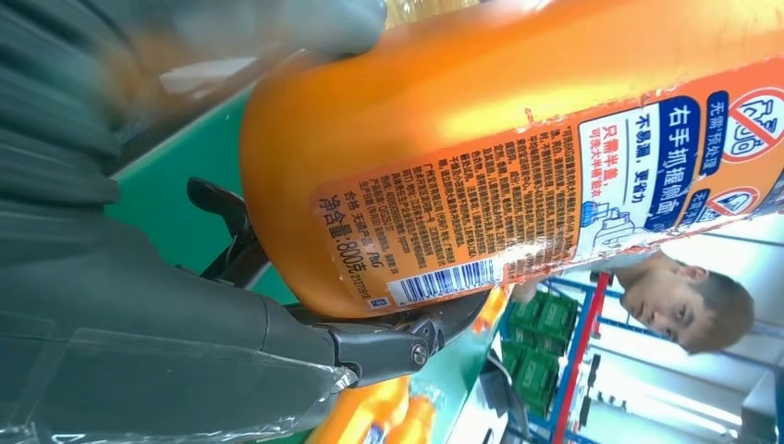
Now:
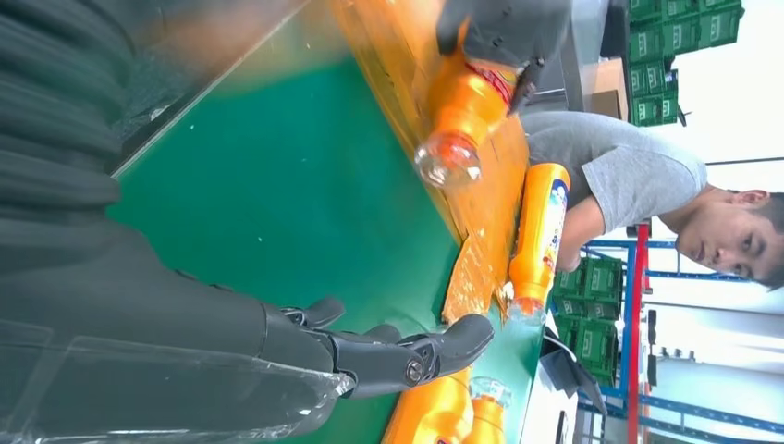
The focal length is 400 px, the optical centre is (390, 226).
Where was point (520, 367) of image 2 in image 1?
[459, 379]
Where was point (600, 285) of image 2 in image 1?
[553, 321]
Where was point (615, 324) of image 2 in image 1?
[559, 360]
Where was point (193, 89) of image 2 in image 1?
[234, 85]
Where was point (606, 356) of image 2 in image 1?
[544, 389]
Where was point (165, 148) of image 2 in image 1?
[202, 131]
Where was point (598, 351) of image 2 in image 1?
[538, 382]
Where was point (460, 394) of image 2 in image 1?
[400, 388]
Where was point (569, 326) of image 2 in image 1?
[516, 353]
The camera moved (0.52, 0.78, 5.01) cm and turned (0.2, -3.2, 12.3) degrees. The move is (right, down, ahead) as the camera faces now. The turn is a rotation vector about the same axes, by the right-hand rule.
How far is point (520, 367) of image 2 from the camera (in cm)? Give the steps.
Match in image 1: (459, 379)
Lens distortion: small
With the camera's turn undone = (459, 379) rotated by (-0.2, 3.2, -12.3) degrees = (514, 362)
Parallax in x = 514 − 520 = -6 px, too small to triangulate
Estimated depth ≈ 72.4 cm
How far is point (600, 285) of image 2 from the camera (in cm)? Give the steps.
Match in image 1: (553, 321)
Lens distortion: small
With the camera's turn undone = (553, 321) rotated by (-0.2, 3.2, -12.3) degrees = (597, 285)
Parallax in x = 597 − 600 = -3 px, too small to triangulate
Estimated depth ≈ 262.3 cm
